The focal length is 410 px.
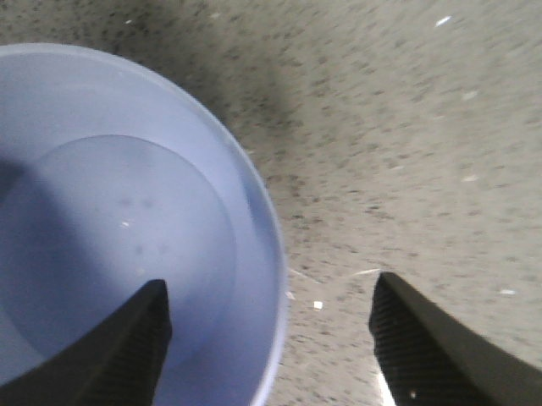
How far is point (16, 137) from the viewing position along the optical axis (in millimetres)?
161

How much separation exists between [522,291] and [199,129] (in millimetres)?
169

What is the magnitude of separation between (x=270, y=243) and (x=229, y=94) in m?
0.093

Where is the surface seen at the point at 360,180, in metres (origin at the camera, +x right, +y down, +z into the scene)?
(0.041, -0.007, 0.198)

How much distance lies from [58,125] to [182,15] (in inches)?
3.05

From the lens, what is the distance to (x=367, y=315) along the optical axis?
0.652 feet

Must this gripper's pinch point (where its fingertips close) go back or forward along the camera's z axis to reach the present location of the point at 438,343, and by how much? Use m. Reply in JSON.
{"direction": "back", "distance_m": 0.039}

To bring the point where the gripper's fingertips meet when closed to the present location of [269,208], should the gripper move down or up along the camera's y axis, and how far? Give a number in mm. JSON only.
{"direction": "up", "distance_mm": 27}

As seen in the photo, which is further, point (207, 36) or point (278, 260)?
point (207, 36)

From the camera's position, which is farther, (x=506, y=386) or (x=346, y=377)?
(x=346, y=377)

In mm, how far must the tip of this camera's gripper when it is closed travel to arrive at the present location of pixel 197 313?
76

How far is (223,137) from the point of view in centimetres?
13.3

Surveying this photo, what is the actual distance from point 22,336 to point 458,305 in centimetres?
19.8

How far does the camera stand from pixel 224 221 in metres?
0.181

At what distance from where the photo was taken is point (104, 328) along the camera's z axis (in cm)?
8.6

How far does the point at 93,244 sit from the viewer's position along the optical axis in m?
0.188

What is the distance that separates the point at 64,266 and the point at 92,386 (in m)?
0.134

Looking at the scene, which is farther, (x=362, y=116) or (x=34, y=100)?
(x=362, y=116)

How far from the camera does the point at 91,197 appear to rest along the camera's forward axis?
18.5 cm

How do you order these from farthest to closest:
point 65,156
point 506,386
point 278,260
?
point 65,156 → point 278,260 → point 506,386

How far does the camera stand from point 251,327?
0.154 m

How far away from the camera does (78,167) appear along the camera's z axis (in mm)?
182

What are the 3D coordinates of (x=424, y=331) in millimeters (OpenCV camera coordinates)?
(30, 28, 84)

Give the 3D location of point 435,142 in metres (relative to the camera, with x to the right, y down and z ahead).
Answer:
(0.077, -0.025, 0.199)

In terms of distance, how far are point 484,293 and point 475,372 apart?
0.148 meters

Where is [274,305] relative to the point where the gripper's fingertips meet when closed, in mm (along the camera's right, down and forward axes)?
(-1, 4, 15)

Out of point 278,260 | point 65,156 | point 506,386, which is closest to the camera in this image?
point 506,386
